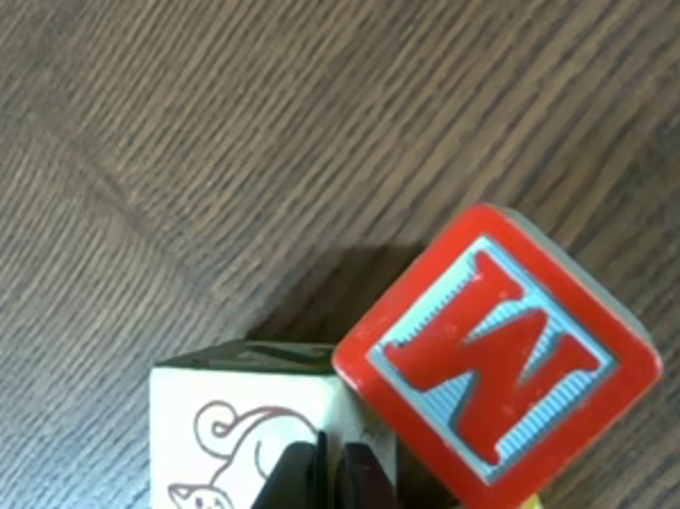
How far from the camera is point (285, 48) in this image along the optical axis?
0.133 m

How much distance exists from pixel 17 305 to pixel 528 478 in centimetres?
11.2

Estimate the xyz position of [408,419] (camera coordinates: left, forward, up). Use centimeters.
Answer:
(-0.9, 9.7, -2.1)

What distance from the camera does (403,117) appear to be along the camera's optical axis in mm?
126

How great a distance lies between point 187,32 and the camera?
0.139m

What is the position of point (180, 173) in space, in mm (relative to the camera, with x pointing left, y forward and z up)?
(31, 141, 16)

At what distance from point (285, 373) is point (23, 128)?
0.089 meters

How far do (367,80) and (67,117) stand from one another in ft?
0.212

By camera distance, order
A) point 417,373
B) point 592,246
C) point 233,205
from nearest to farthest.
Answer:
1. point 417,373
2. point 592,246
3. point 233,205

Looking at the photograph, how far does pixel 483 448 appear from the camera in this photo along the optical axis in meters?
0.094

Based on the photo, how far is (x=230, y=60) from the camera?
0.136 metres

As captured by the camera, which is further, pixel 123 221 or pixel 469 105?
pixel 123 221

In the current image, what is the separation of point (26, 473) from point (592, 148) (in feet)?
0.423

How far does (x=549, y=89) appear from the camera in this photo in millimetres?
118

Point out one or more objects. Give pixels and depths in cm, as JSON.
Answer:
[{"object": "red letter block", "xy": [501, 364], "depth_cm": 9.3}, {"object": "white cat block", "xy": [205, 462], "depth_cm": 10.6}]

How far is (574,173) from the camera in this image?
11.7cm

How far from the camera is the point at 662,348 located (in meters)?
0.114

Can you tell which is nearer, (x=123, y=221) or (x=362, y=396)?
(x=362, y=396)
